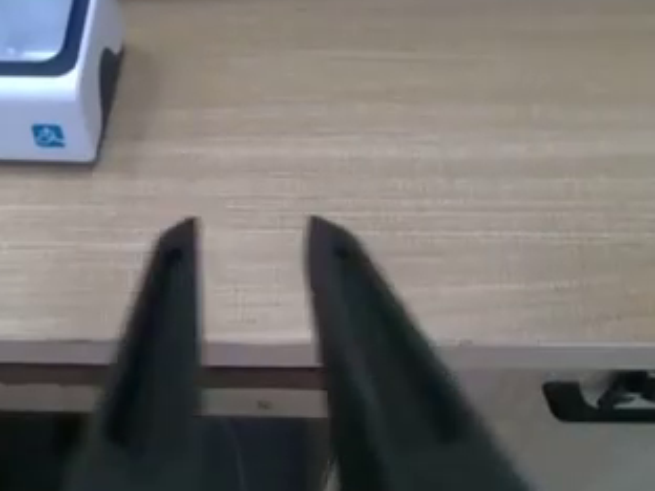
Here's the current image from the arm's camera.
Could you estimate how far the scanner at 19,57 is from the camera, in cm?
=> Somewhere near 34.2 cm.
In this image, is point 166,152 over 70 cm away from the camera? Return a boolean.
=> False
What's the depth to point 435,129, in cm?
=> It's roughly 43.4 cm from the lens.
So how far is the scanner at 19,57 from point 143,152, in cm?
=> Just about 8.6 cm.
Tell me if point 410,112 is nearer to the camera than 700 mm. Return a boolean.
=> True
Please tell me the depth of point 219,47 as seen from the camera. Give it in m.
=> 0.456 m.
